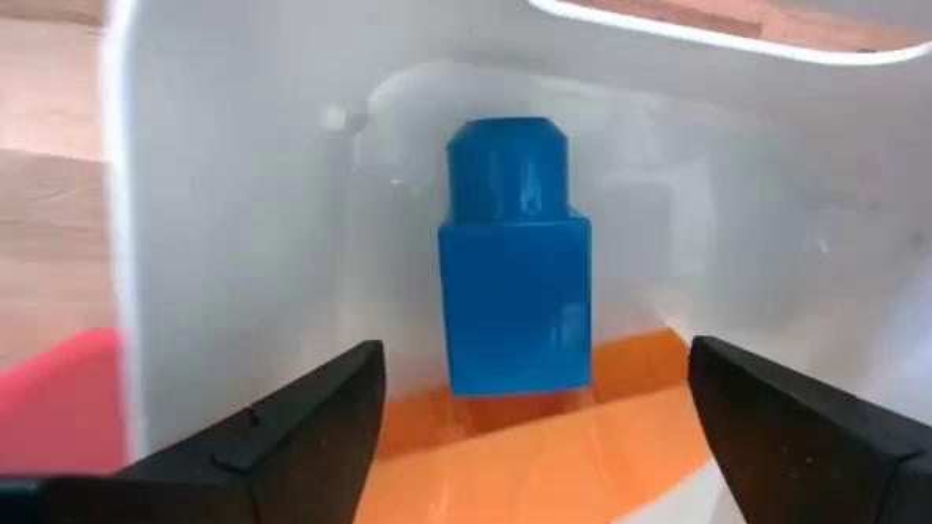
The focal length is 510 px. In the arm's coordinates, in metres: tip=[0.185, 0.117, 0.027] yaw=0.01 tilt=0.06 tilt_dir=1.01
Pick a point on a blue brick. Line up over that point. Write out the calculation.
Blue brick: pixel (517, 299)
Going straight down, the gripper lands at: (551, 366)
Gap right in the picture ~ -0.008 m
Gap up in the picture ~ 0.015 m
Picture right, in the arm's axes = (cos(yaw), sin(yaw)) = (cos(0.01), sin(0.01)) = (1.000, 0.010)
Picture up, in the arm's axes = (-sin(yaw), cos(yaw)) = (-0.010, 1.000)
Move = gap right * picture right + gap up * picture up = -0.008 * (1.000, 0.010) + 0.015 * (-0.010, 1.000) = (-0.008, 0.015) m
New position = tip + move = (0.185, 0.117) + (-0.008, 0.015) = (0.177, 0.132) m
Length of the move = sqrt((-0.008)**2 + 0.015**2) = 0.017 m
Lined up before moving (within 0.02 m)? 0.017 < 0.02, so yes
